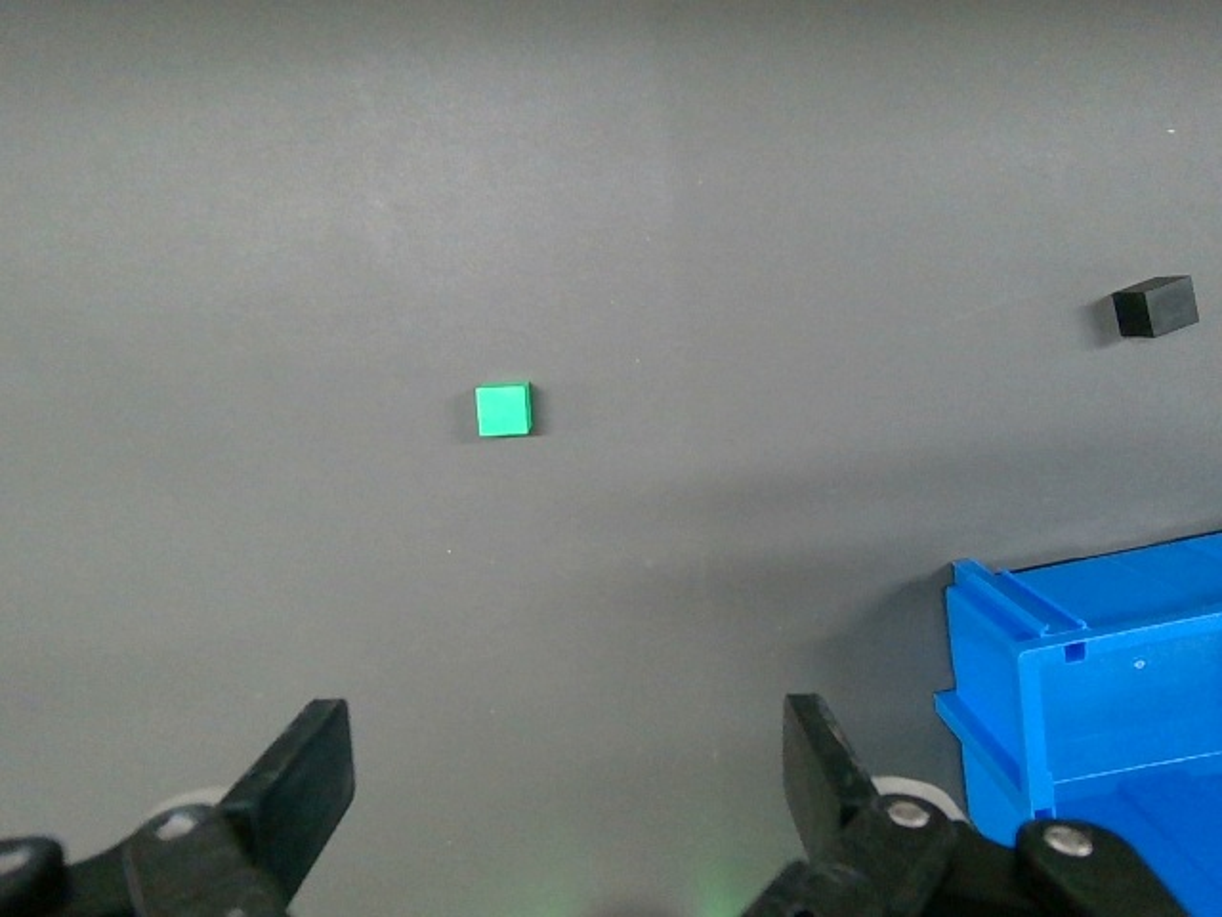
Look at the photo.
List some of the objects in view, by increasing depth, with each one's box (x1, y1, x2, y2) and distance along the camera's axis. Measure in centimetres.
- black cube: [1113, 275, 1199, 338]; 53.7 cm
- green cube: [475, 382, 533, 437]; 55.3 cm
- blue plastic bin: [936, 535, 1222, 915]; 62.1 cm

